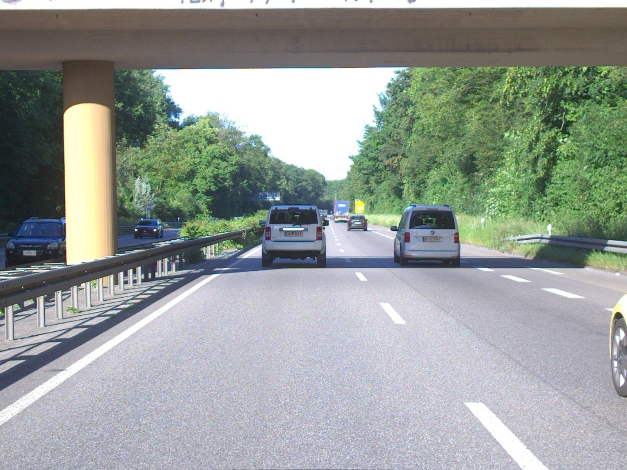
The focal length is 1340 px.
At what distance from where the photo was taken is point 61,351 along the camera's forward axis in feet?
48.0

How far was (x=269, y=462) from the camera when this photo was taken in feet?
26.9

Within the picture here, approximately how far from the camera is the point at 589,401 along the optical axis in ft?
35.9

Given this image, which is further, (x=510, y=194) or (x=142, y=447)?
(x=510, y=194)

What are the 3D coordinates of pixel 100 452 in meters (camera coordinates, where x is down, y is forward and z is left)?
(1.38, 8.55, 1.36)

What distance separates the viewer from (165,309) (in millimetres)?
20837

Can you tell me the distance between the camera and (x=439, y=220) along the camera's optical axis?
1502 inches

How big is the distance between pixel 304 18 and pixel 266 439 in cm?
1874

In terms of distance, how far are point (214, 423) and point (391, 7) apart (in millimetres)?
17253

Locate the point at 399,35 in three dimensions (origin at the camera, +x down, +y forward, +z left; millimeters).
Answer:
(-4105, 27843, -1796)

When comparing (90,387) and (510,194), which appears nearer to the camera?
(90,387)

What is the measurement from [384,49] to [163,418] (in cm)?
1887

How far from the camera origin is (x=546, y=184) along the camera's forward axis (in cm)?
6665

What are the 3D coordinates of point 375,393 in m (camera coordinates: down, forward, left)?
(1.35, 11.52, -0.53)

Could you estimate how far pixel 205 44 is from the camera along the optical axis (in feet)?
90.6

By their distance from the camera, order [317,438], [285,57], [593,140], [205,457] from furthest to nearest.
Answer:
[593,140], [285,57], [317,438], [205,457]

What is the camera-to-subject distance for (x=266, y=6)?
25684 millimetres

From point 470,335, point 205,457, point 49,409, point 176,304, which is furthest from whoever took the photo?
point 176,304

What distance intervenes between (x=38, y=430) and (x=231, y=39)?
18998 millimetres

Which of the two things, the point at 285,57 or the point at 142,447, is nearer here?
the point at 142,447

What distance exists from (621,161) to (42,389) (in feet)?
141

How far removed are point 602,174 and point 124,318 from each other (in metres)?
36.3

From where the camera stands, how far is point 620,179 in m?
51.5
